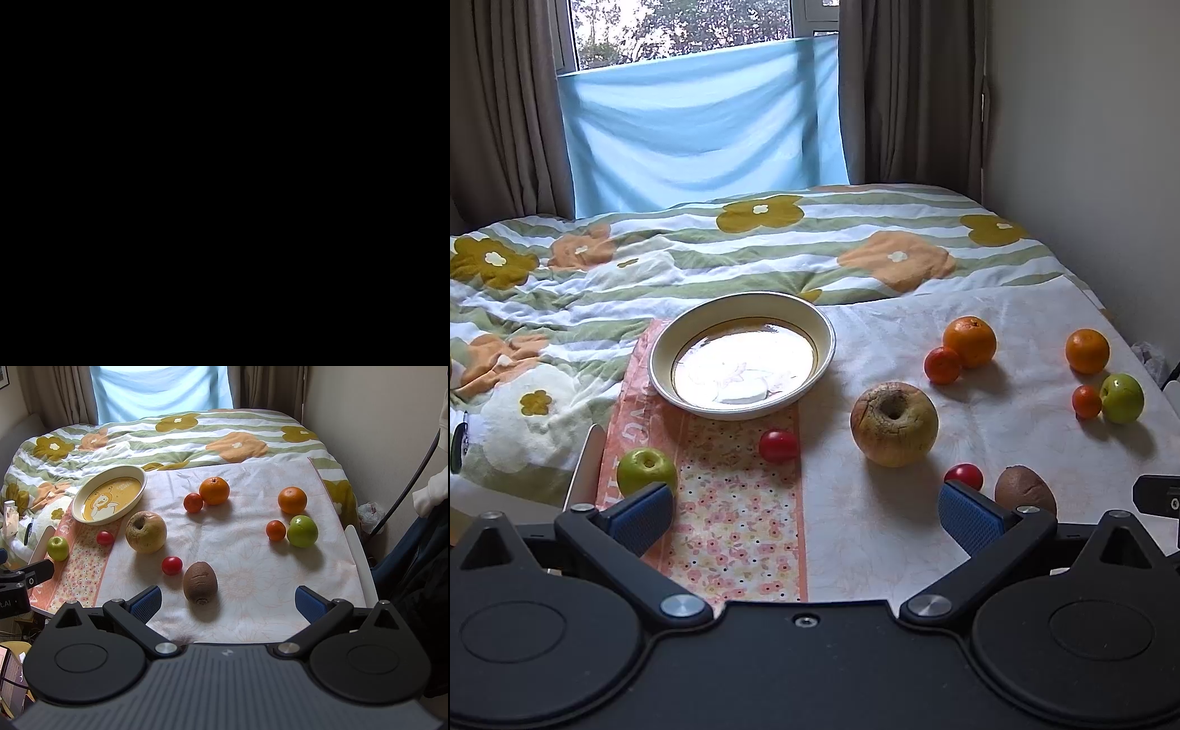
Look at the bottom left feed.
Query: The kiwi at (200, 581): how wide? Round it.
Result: About 5 cm
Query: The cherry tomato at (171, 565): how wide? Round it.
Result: About 3 cm
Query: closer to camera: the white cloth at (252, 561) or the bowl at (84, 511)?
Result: The white cloth
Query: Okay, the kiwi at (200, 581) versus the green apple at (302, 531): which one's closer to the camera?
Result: The kiwi
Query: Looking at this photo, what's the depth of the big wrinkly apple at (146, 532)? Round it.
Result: About 31 cm
